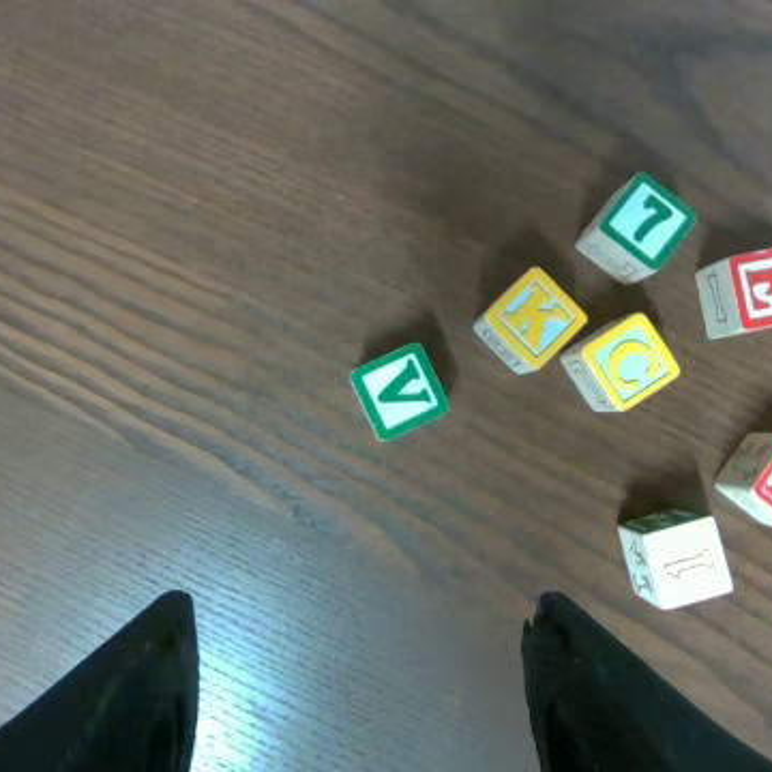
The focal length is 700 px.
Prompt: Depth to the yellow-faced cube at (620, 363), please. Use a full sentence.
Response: The yellow-faced cube at (620, 363) sits 27.1 cm from the camera.

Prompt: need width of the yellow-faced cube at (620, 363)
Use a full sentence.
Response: The true width of the yellow-faced cube at (620, 363) is 3.7 cm.

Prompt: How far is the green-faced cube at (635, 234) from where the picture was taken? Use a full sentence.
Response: The green-faced cube at (635, 234) lies at roughly 27.2 cm from the camera.

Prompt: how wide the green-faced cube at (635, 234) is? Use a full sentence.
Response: The green-faced cube at (635, 234) is roughly 3.3 cm across.

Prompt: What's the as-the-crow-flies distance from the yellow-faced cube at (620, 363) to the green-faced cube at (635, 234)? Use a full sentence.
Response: Between the yellow-faced cube at (620, 363) and the green-faced cube at (635, 234), the distance is 5.1 cm.

